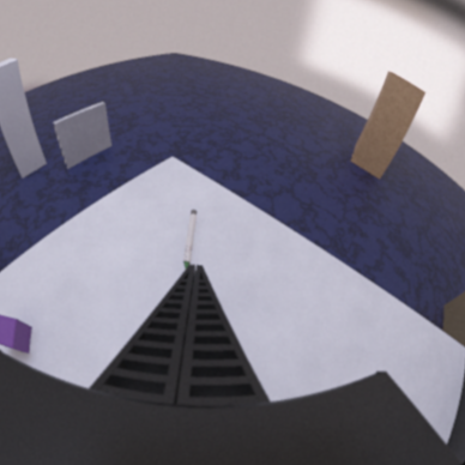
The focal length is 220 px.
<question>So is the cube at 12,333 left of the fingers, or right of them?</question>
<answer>Left</answer>
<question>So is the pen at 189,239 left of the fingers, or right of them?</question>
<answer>Left</answer>
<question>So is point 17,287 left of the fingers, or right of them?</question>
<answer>Left</answer>
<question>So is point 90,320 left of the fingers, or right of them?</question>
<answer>Left</answer>
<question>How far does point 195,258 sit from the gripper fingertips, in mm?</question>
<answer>97 mm</answer>
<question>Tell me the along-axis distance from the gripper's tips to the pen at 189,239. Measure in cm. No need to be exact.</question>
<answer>11 cm</answer>
